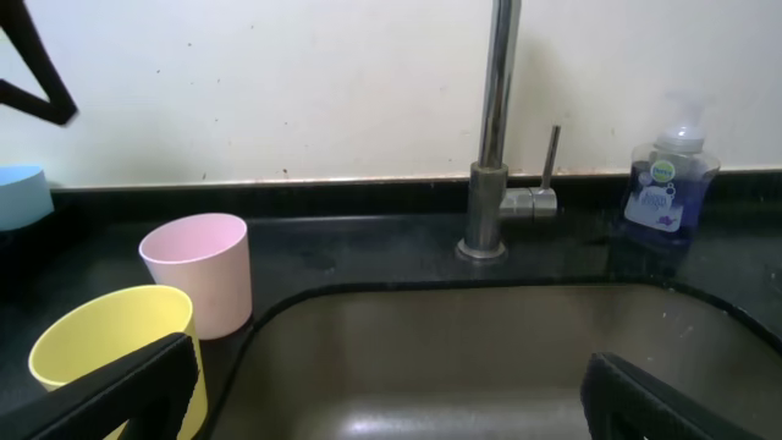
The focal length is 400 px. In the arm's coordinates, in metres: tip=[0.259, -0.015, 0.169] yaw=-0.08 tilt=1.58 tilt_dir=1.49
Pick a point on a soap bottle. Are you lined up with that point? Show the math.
Soap bottle: pixel (666, 183)
Spot straight below the gripper: below the image
Error right in the image: about 0.273 m
Error up in the image: about 0.313 m
Image right, in the arm's axes = (cos(yaw), sin(yaw)) = (cos(-0.08), sin(-0.08)) = (0.997, -0.080)
Image up, in the arm's axes = (-sin(yaw), cos(yaw)) = (0.080, 0.997)
Move = error right * image right + error up * image up = 0.273 * (0.997, -0.080) + 0.313 * (0.080, 0.997) = (0.297, 0.290) m
Goal = tip + move = (0.259, -0.015) + (0.297, 0.290) = (0.556, 0.275) m
Length of the move = sqrt(0.297^2 + 0.290^2) = 0.415 m
Lined up (within 0.02 m)? 0.415 >= 0.02, so no
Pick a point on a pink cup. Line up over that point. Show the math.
Pink cup: pixel (202, 269)
Spot straight below the gripper: below the image
Error right in the image: about -0.142 m
Error up in the image: about 0.166 m
Image right, in the arm's axes = (cos(yaw), sin(yaw)) = (cos(-0.08), sin(-0.08)) = (0.997, -0.080)
Image up, in the arm's axes = (-sin(yaw), cos(yaw)) = (0.080, 0.997)
Move = error right * image right + error up * image up = -0.142 * (0.997, -0.080) + 0.166 * (0.080, 0.997) = (-0.128, 0.177) m
Goal = tip + move = (0.259, -0.015) + (-0.128, 0.177) = (0.131, 0.162) m
Length of the move = sqrt((-0.128)^2 + 0.177^2) = 0.218 m
Already lined up (within 0.02 m)? 0.218 >= 0.02, so no
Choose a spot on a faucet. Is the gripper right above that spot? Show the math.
Faucet: pixel (495, 136)
Spot straight below the gripper: below the image
Error right in the image: about 0.089 m
Error up in the image: about 0.290 m
Image right, in the arm's axes = (cos(yaw), sin(yaw)) = (cos(-0.08), sin(-0.08)) = (0.997, -0.080)
Image up, in the arm's axes = (-sin(yaw), cos(yaw)) = (0.080, 0.997)
Move = error right * image right + error up * image up = 0.089 * (0.997, -0.080) + 0.290 * (0.080, 0.997) = (0.112, 0.282) m
Goal = tip + move = (0.259, -0.015) + (0.112, 0.282) = (0.371, 0.267) m
Length of the move = sqrt(0.112^2 + 0.282^2) = 0.303 m
Lined up (within 0.02 m)? 0.303 >= 0.02, so no
